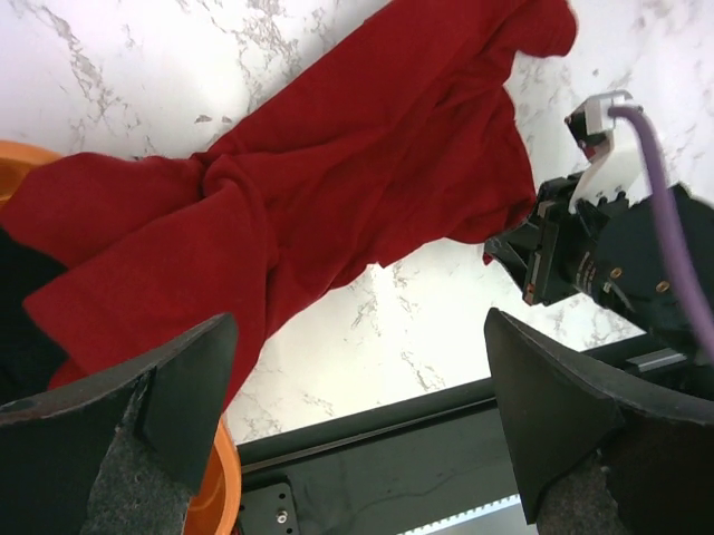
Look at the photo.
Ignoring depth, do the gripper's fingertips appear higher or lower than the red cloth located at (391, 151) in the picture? lower
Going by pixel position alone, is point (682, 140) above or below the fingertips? above
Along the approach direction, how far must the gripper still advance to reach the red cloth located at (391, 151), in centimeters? 26.6 cm
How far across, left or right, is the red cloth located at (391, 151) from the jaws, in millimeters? 28 mm right
